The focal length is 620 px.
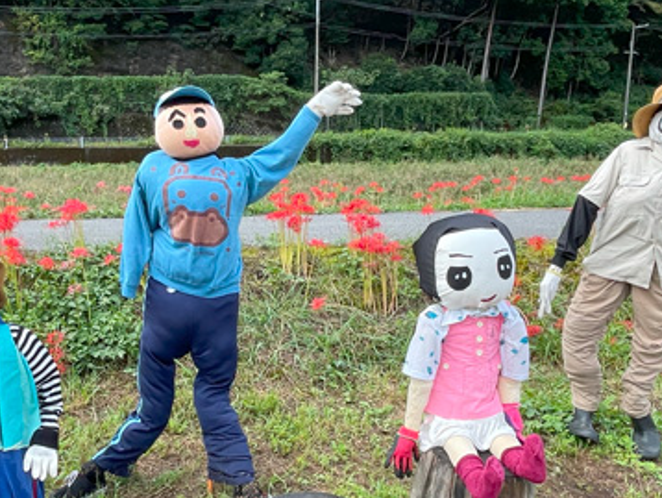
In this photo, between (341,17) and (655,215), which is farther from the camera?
(341,17)

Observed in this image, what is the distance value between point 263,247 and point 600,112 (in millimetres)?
39227

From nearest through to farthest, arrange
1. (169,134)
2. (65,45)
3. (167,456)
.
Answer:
(169,134) → (167,456) → (65,45)

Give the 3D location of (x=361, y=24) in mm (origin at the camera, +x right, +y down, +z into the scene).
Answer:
(1537, -13533, 39103)

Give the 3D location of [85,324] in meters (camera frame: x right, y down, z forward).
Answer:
(-1.79, 0.55, 4.25)

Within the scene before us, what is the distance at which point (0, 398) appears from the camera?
205 centimetres

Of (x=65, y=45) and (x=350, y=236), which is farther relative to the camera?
(x=65, y=45)

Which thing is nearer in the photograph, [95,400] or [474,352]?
[474,352]

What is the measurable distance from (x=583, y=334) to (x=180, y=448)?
2337mm

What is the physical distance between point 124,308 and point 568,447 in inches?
119

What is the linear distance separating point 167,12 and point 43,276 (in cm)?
3149

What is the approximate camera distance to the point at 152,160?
268cm

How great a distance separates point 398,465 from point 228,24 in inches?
1346

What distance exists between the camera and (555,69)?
42465mm

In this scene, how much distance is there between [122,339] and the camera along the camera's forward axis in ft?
13.7

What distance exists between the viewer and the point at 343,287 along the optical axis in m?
5.19

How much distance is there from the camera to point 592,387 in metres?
3.76

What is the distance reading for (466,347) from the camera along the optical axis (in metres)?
2.69

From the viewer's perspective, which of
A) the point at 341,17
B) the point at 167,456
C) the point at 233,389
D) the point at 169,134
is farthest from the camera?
the point at 341,17

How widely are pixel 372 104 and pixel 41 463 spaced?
29212 millimetres

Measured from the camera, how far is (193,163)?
2.63 m

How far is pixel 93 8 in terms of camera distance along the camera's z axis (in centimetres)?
3087

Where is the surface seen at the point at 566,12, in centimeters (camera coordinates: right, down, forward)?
(1404, -1448, 4194)
